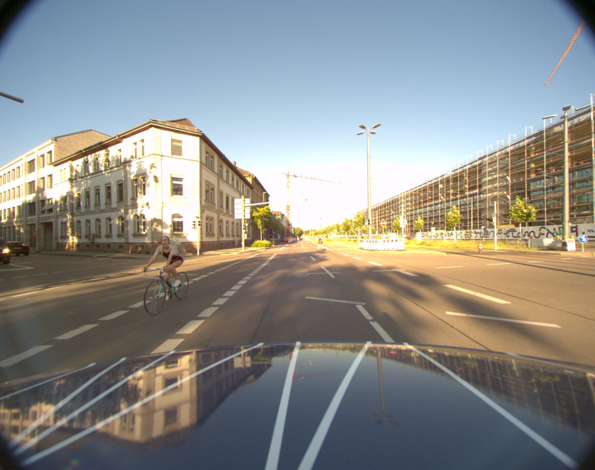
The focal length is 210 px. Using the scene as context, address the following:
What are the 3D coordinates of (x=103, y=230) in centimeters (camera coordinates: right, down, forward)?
(-2258, -82, 2417)

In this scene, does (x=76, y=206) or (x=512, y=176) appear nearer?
(x=76, y=206)

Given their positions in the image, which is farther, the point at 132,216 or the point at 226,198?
the point at 226,198

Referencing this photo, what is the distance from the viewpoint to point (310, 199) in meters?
22.0

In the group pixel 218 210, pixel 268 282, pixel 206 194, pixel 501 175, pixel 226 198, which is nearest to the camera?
pixel 268 282

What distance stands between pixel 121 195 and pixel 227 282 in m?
23.2

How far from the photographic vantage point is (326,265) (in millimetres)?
11406

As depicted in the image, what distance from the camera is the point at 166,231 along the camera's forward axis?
1986 centimetres

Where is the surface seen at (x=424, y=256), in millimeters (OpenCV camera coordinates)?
(8724, 1342, 14479)

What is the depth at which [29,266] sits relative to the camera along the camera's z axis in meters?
13.0

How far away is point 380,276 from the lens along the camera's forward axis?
317 inches

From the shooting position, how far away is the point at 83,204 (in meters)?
26.3

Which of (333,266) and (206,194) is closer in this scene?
(333,266)

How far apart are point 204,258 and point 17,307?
11.9 metres

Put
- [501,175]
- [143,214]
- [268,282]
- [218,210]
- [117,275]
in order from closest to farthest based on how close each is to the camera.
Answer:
1. [268,282]
2. [117,275]
3. [143,214]
4. [218,210]
5. [501,175]

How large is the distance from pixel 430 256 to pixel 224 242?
23685mm

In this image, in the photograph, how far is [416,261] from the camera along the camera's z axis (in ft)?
39.8

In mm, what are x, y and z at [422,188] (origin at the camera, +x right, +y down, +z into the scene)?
(44348, -17496, 75039)

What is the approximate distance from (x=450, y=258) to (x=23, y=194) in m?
62.4

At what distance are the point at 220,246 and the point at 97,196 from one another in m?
15.5

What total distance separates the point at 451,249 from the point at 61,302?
1078 inches

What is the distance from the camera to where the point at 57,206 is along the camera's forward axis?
29.6 m

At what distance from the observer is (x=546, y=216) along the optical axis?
3825 cm
